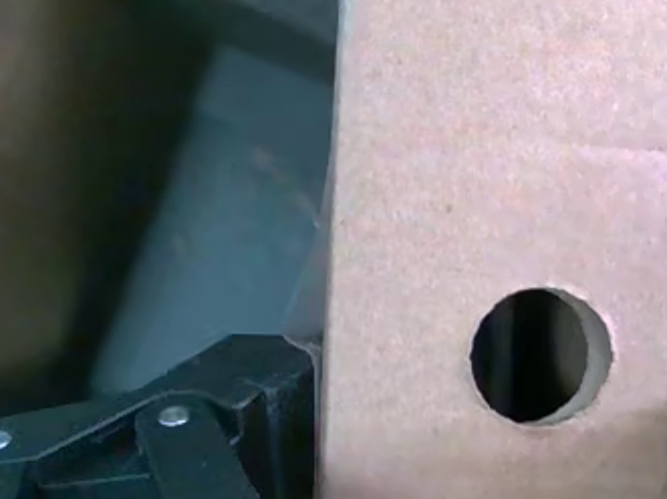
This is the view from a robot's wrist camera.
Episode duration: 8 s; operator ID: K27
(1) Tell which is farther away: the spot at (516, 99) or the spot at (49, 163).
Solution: spot at (49, 163)
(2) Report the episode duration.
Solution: 8 s
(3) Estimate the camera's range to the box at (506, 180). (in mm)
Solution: 122
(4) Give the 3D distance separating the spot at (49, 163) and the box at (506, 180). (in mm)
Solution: 381
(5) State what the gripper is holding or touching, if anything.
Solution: The gripper appears to be touching the edge of a piece of cardboard, which may be part of a box.
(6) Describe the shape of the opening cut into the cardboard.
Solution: The opening is round.
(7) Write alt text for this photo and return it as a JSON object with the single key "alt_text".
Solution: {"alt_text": "Close-up of a brown cardboard surface on the right, with a dark mechanical gripper at the lower left."}
